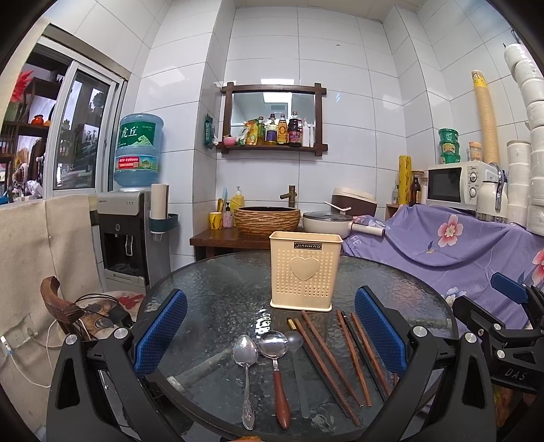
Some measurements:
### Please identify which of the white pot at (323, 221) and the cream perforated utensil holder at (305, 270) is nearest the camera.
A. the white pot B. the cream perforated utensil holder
B

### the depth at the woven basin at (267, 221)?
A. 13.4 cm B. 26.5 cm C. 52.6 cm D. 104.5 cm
D

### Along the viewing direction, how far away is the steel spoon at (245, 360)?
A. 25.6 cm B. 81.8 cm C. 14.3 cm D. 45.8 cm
A

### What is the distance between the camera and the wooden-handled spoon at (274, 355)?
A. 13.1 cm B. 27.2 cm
B

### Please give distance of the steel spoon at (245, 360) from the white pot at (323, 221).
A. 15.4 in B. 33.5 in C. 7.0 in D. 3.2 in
B

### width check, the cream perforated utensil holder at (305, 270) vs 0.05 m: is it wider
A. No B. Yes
B

